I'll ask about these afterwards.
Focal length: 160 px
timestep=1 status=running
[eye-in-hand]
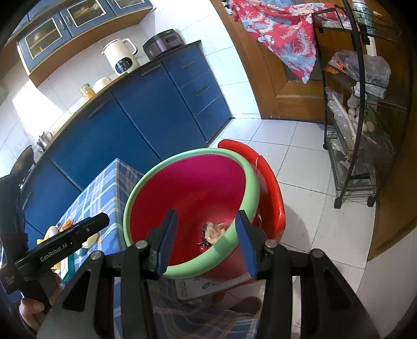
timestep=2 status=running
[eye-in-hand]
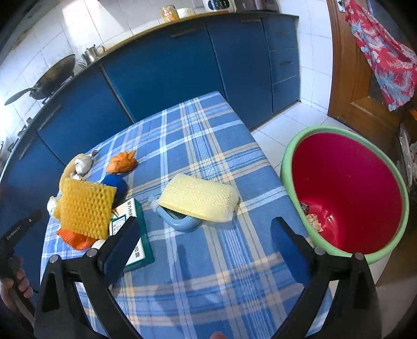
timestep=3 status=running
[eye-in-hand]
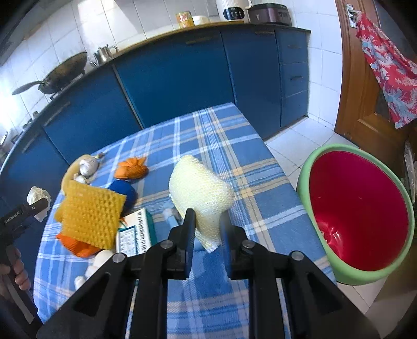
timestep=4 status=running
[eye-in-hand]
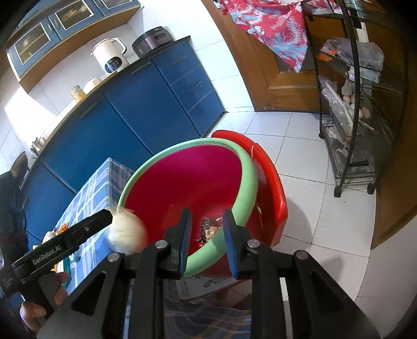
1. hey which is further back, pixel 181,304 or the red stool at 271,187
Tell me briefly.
Pixel 181,304 is the farther one.
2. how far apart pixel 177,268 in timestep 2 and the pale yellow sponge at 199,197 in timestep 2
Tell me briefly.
roughly 0.082 metres
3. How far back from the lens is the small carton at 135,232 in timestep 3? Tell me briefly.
Roughly 0.165 metres from the viewpoint.
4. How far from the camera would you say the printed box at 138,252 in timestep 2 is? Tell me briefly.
Depth: 0.146 metres.
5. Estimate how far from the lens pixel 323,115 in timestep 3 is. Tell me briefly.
About 1.013 metres.
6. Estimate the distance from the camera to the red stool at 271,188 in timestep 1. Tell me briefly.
Estimated at 0.246 metres.
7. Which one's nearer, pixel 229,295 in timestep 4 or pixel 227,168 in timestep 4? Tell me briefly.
The nearer one is pixel 227,168 in timestep 4.
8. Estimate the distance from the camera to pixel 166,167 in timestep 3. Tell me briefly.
0.262 metres from the camera.
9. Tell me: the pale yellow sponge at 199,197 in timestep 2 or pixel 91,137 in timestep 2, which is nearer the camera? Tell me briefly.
Looks like the pale yellow sponge at 199,197 in timestep 2.
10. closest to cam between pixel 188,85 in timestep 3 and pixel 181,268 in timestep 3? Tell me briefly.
Pixel 181,268 in timestep 3 is closer.
